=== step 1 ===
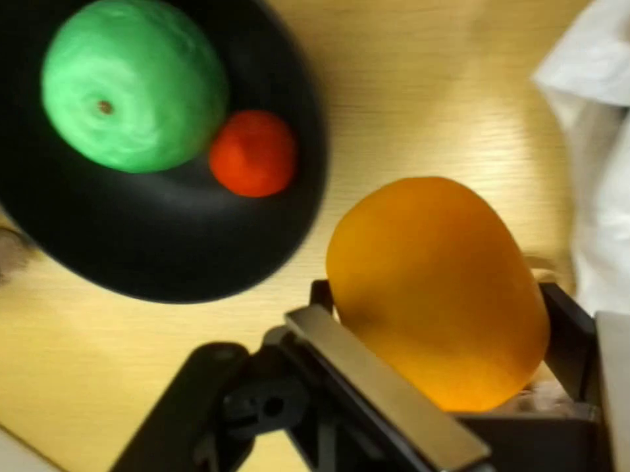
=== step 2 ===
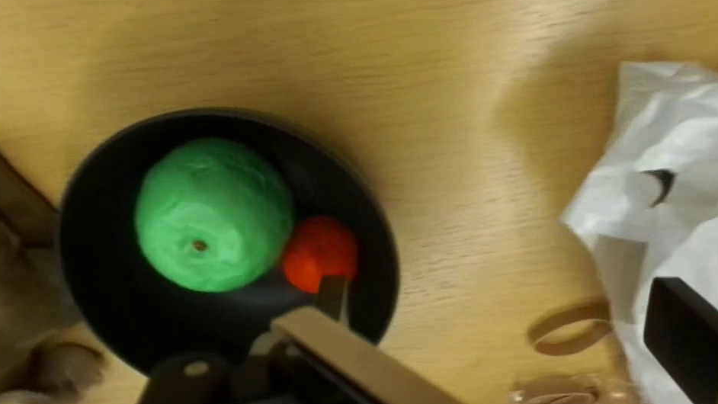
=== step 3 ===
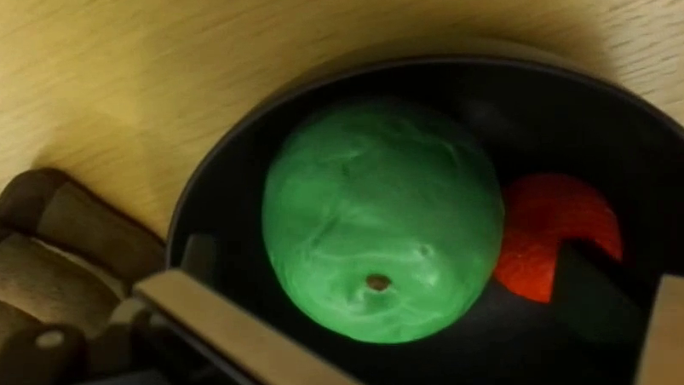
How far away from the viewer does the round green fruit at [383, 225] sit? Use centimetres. 17.5 centimetres
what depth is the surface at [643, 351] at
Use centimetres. 10.4 centimetres
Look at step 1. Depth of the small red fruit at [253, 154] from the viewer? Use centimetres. 23.1 centimetres
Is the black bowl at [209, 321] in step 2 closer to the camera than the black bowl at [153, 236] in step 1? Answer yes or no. no
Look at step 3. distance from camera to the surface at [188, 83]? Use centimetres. 23.3 centimetres
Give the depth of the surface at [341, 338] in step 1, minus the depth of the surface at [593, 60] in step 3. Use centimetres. -10.5 centimetres
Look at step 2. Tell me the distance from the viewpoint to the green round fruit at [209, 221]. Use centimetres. 26.7 centimetres
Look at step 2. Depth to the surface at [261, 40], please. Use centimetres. 30.1 centimetres
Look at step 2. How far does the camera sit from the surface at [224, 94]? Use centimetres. 31.4 centimetres
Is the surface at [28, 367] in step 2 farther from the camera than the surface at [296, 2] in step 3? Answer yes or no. yes
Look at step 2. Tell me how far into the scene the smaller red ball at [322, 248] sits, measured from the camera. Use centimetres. 29.9 centimetres
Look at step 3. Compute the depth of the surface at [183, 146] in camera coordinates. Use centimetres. 24.9 centimetres
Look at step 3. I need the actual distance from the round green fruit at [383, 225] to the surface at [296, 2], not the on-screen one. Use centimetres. 8.7 centimetres
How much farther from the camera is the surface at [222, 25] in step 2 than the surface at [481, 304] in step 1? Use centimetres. 17.4 centimetres
